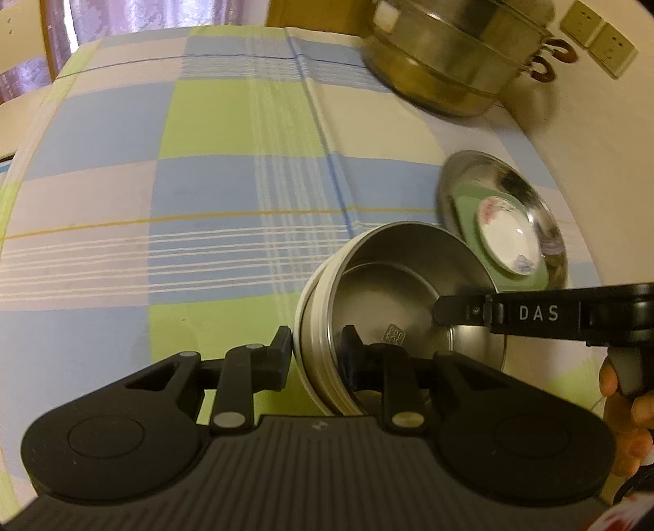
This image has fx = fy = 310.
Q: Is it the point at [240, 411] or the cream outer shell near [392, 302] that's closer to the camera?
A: Going with the point at [240, 411].
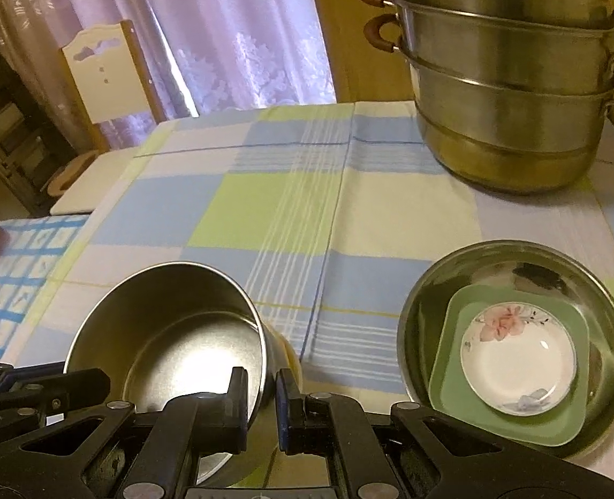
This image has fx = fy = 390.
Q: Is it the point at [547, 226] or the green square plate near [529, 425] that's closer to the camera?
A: Going with the green square plate near [529, 425].
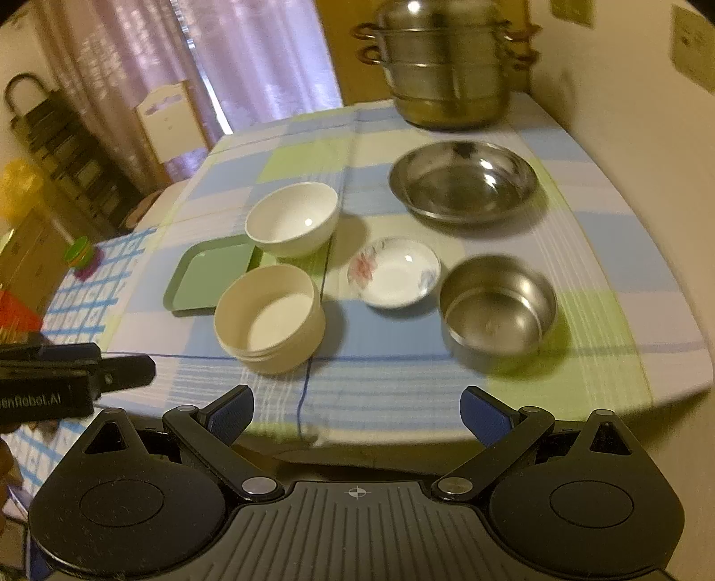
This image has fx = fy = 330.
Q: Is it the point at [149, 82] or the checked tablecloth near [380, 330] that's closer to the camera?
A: Going with the checked tablecloth near [380, 330].
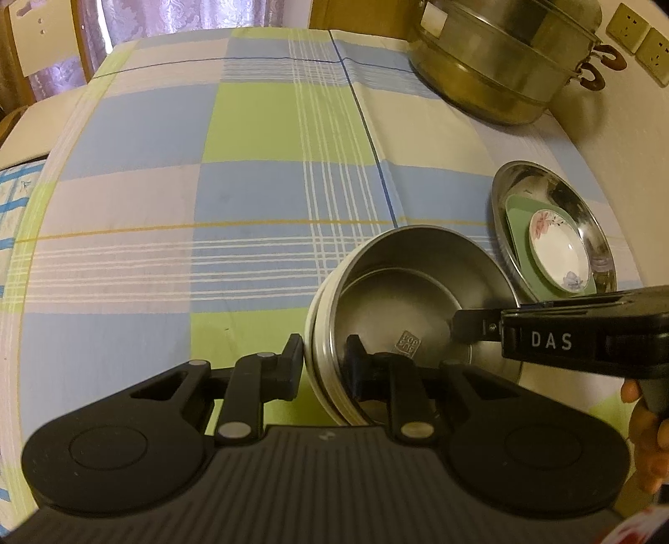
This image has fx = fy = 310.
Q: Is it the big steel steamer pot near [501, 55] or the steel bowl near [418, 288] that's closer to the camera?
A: Going with the steel bowl.
